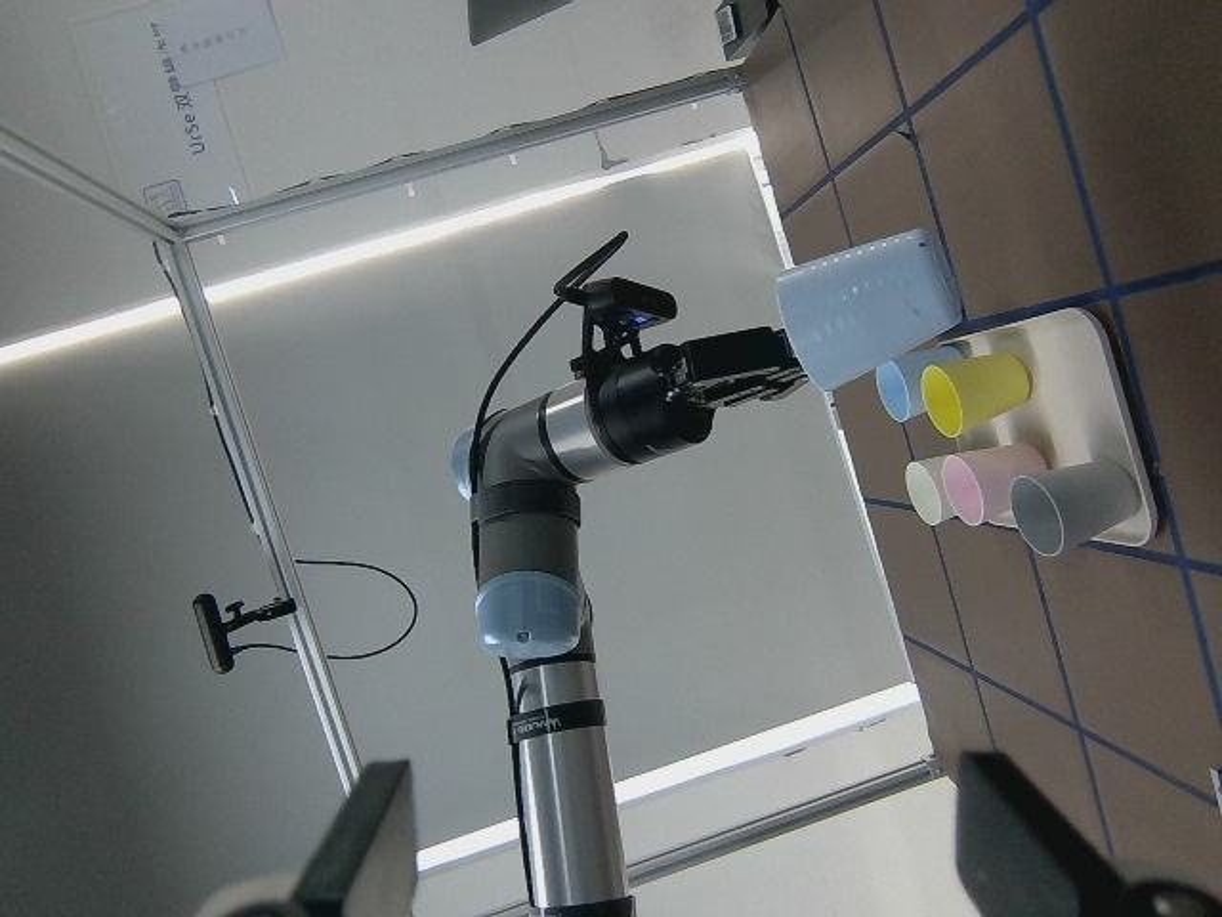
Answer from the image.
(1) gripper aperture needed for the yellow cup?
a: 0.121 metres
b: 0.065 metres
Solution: b
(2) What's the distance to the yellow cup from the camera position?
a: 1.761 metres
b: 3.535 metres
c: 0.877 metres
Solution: c
